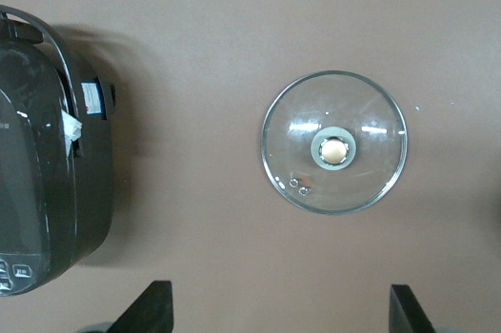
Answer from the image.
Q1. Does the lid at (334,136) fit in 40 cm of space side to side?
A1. Yes.

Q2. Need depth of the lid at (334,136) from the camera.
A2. 570 mm.

